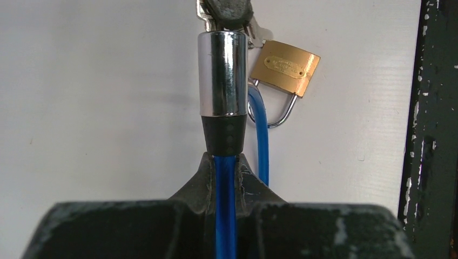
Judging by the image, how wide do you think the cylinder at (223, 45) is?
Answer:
2.3 cm
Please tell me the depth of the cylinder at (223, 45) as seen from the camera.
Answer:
10.4 cm
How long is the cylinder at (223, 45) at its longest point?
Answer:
3.8 cm
